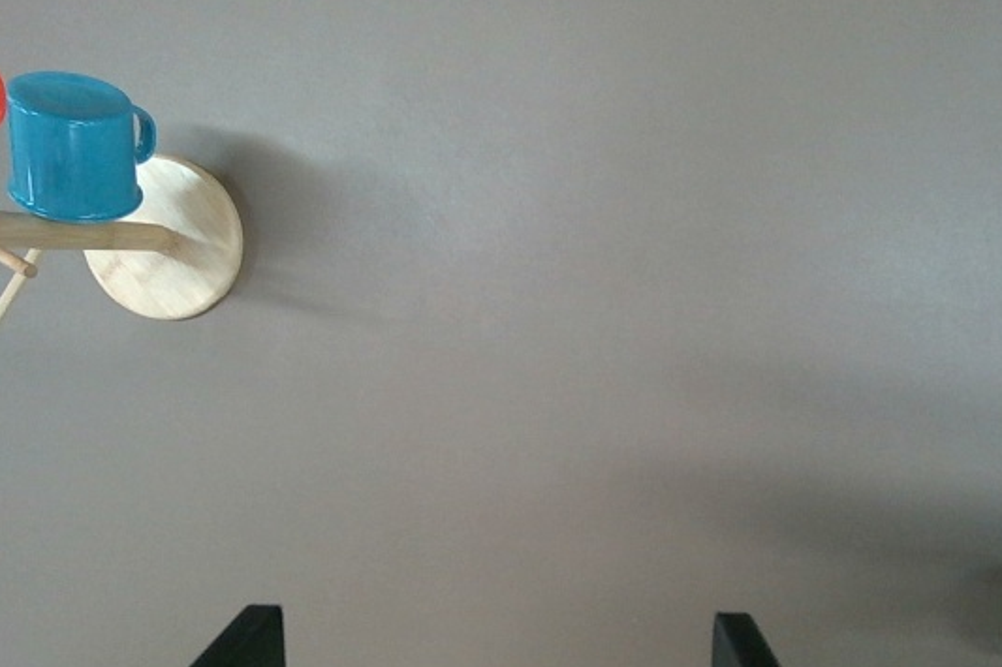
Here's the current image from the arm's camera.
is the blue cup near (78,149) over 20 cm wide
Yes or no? No.
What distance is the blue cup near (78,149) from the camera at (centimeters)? Approximately 43.6 cm.
